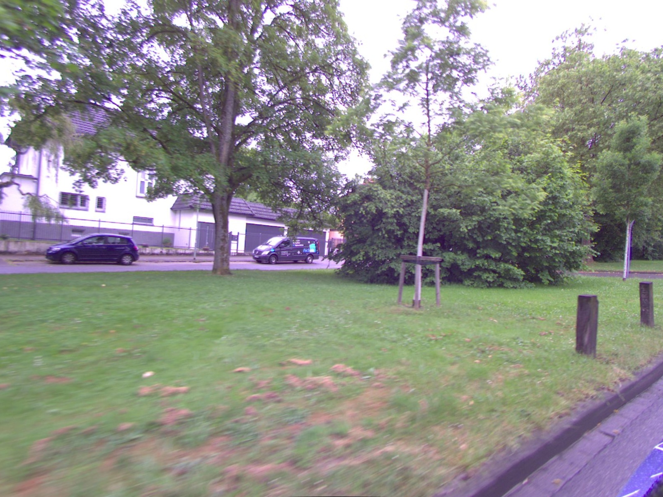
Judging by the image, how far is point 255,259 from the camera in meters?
29.4

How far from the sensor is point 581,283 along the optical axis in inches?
636

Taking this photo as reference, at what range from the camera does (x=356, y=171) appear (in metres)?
17.9

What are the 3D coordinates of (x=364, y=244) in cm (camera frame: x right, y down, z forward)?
(136, -17, 1662)

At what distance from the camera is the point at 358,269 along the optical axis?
17810 millimetres

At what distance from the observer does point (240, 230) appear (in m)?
34.8

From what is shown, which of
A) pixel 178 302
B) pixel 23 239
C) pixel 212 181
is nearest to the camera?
pixel 178 302

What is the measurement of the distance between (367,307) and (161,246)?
23.4 m

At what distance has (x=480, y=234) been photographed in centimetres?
1451

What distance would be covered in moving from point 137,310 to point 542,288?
12.1 metres

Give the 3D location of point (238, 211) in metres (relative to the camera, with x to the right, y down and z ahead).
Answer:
(-7.69, -2.91, 34.01)

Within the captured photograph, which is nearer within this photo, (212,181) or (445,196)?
(212,181)

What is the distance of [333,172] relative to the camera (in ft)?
45.2

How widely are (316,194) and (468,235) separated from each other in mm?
7669

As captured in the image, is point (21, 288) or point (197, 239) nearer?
point (21, 288)

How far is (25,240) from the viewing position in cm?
2509

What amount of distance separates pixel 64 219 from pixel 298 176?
2043 centimetres

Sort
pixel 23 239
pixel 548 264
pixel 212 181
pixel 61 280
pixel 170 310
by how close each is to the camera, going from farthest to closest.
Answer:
pixel 23 239 → pixel 548 264 → pixel 212 181 → pixel 61 280 → pixel 170 310

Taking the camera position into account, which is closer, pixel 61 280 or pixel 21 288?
pixel 21 288

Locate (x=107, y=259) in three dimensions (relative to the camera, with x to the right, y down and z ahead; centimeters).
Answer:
(-1144, 55, 2120)

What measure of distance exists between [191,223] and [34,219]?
32.9 feet

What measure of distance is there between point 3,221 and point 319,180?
17922 mm

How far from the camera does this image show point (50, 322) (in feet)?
19.4
